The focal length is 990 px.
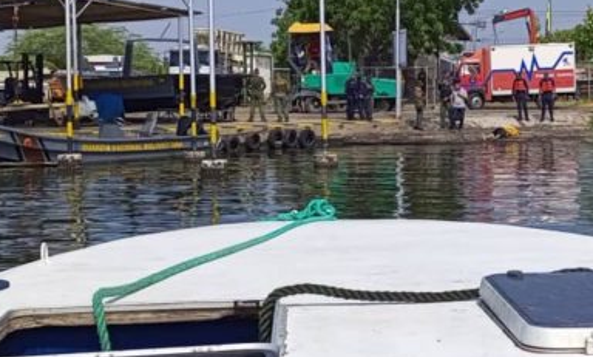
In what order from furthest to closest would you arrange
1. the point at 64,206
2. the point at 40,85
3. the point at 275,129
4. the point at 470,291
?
the point at 40,85
the point at 275,129
the point at 64,206
the point at 470,291

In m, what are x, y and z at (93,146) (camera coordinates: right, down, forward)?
(-4.05, -0.66, 20.13)

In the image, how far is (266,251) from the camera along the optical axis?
15.4ft

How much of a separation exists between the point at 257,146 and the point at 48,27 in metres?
10.5

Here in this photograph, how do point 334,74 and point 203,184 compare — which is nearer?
point 203,184

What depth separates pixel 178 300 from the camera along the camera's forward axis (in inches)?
144

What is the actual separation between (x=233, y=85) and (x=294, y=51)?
979 cm

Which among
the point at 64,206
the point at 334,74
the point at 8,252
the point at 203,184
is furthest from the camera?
the point at 334,74

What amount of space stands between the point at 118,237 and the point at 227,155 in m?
11.7

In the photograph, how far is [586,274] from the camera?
3.19m

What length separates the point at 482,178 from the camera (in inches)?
707

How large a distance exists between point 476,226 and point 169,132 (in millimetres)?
18595

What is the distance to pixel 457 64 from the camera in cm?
3932

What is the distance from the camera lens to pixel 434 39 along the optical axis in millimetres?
40692

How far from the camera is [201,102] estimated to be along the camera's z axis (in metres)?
28.5

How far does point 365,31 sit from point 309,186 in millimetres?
26512

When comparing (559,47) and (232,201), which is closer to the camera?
(232,201)

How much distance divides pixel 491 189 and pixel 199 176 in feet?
17.8

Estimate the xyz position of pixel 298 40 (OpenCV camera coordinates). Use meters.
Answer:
(0.09, -5.41, 38.81)

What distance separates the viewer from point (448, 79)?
36316mm

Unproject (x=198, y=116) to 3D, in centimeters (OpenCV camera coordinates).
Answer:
(-239, -151, 2433)

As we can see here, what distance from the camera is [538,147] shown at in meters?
25.0

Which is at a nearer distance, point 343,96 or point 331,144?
point 331,144
